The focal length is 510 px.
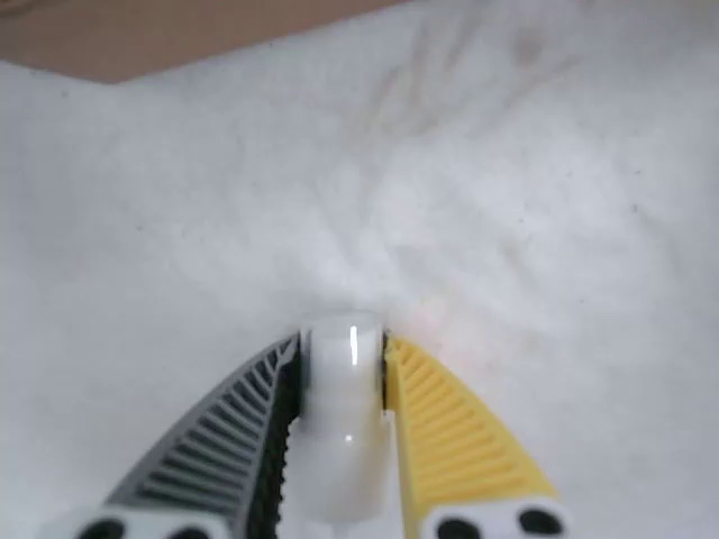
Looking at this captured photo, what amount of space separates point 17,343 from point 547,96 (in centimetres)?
17.6

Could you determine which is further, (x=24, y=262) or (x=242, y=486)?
(x=24, y=262)

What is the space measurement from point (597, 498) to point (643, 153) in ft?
0.348

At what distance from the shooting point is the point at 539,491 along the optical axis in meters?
0.086

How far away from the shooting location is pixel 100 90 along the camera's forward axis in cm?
14.5

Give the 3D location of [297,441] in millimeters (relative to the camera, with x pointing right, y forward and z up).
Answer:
(-16, 125, -42)

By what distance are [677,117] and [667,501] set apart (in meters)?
0.117

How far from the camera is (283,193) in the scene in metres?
0.149

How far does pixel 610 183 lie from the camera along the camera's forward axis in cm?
14.3

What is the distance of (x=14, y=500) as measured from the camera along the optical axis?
0.570 feet

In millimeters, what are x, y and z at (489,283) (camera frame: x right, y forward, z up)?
(37, 150, -4)

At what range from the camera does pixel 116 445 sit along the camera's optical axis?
169 millimetres

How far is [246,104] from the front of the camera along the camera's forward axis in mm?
144

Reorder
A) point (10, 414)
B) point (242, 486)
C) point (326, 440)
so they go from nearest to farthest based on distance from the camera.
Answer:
point (242, 486) → point (326, 440) → point (10, 414)

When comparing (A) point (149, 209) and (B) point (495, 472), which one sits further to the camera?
(A) point (149, 209)

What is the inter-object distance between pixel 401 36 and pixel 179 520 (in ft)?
0.410

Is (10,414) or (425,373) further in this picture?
(10,414)

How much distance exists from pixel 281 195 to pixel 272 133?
18 mm

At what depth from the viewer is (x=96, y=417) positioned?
16.7cm

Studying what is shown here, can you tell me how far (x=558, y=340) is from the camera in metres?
0.152

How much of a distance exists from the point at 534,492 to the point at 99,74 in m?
0.145

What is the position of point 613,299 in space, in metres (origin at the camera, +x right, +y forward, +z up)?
(0.073, 0.149, -0.008)

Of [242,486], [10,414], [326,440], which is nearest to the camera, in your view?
[242,486]
